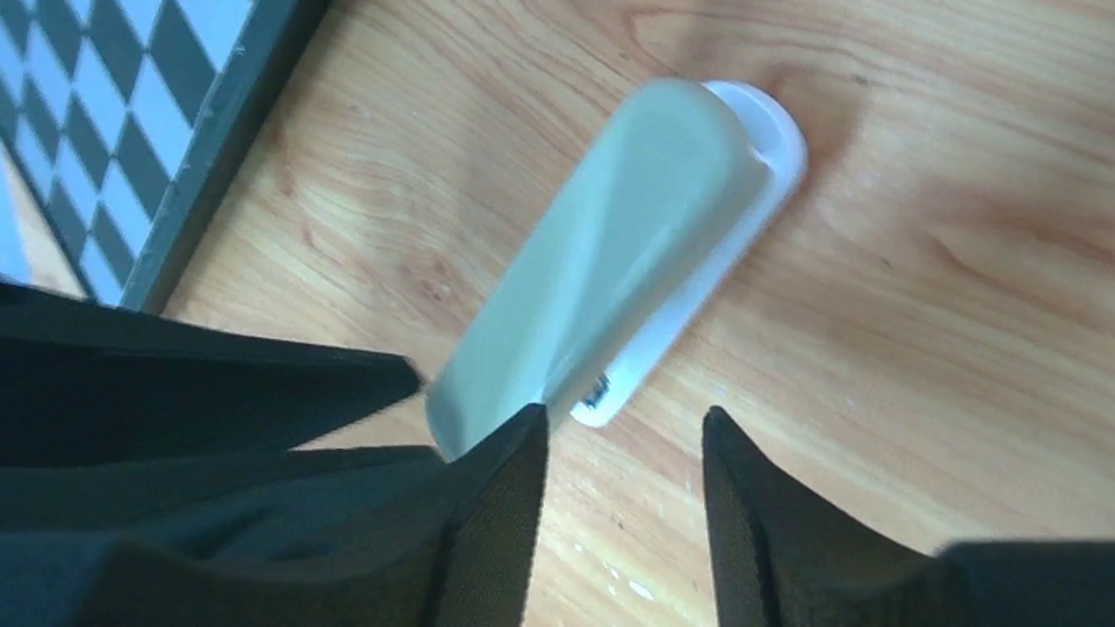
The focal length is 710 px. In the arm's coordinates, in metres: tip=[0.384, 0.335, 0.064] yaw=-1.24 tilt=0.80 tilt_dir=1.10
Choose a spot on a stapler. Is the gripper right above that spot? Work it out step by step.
Stapler: at (685, 179)
Going straight down, the gripper lands at: (725, 359)
Gap right in the image: about 0.013 m (as if seen from straight overhead; perspective puts the point's pixel left of the landing spot)
Gap up in the image: about 0.050 m
Image right, in the arm's axes = (cos(yaw), sin(yaw)) = (cos(-1.24), sin(-1.24)) = (0.325, -0.946)
Image up, in the arm's axes = (-sin(yaw), cos(yaw)) = (0.946, 0.325)
Move = gap right * image right + gap up * image up = 0.013 * (0.325, -0.946) + 0.050 * (0.946, 0.325) = (0.052, 0.004) m
Target = tip + move = (0.384, 0.335) + (0.052, 0.004) = (0.436, 0.339) m
Distance to move = sqrt(0.052^2 + 0.004^2) = 0.052 m
Lined up (within 0.02 m)? 0.052 >= 0.02, so no
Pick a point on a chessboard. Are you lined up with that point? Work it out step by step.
Chessboard: at (139, 35)
Going straight down, the gripper lands at: (725, 359)
Gap right in the image: about -0.237 m
Gap up in the image: about 0.087 m
Image right, in the arm's axes = (cos(yaw), sin(yaw)) = (cos(-1.24), sin(-1.24)) = (0.325, -0.946)
Image up, in the arm's axes = (-sin(yaw), cos(yaw)) = (0.946, 0.325)
Move = gap right * image right + gap up * image up = -0.237 * (0.325, -0.946) + 0.087 * (0.946, 0.325) = (0.005, 0.252) m
Target = tip + move = (0.384, 0.335) + (0.005, 0.252) = (0.389, 0.587) m
Distance to move = sqrt(0.005^2 + 0.252^2) = 0.252 m
Lined up (within 0.02 m)? 0.252 >= 0.02, so no
